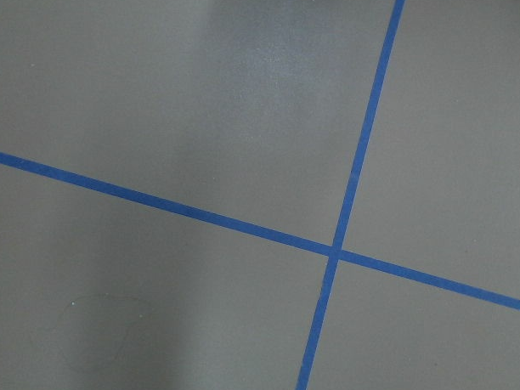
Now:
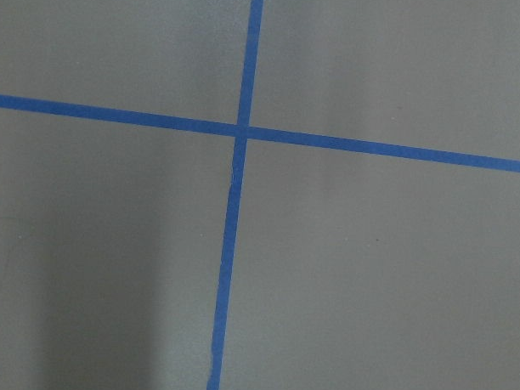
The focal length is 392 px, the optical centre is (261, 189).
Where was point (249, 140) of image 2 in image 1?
[340, 261]
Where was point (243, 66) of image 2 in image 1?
[343, 199]
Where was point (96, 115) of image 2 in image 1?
[220, 222]
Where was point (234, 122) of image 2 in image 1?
[330, 244]
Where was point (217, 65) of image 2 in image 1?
[322, 196]
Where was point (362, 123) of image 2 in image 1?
[434, 260]
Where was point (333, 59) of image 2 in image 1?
[416, 204]
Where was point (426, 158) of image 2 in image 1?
[484, 297]
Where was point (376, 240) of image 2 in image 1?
[435, 363]
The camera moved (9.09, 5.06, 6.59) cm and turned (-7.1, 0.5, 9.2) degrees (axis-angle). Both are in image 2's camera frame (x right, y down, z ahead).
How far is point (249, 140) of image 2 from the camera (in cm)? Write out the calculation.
In image 1: (340, 261)
Lens distortion: small
Corrected for the turn = (340, 261) rotated by (7.1, -0.5, -9.2) degrees = (342, 199)
Disparity in x = 342 - 249 = 93 px
Pixels from centre = 342 - 261 = 81 px
Depth = (focal length * move right - pixels from centre * move ahead) / disparity = (392 * 9.09 - 81 * 6.59) / 93 = (3563.28 - 533.79) / 93 = 3029.49 / 93 = 32.6 cm
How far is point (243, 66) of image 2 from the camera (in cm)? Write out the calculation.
In image 1: (343, 199)
Lens distortion: small
Corrected for the turn = (343, 199) rotated by (7.1, -0.5, -9.2) degrees = (337, 137)
Disparity in x = 337 - 243 = 94 px
Pixels from centre = 337 - 261 = 76 px
Depth = (focal length * move right - pixels from centre * move ahead) / disparity = (392 * 9.09 - 76 * 6.59) / 94 = (3563.28 - 500.84) / 94 = 3062.44 / 94 = 32.6 cm
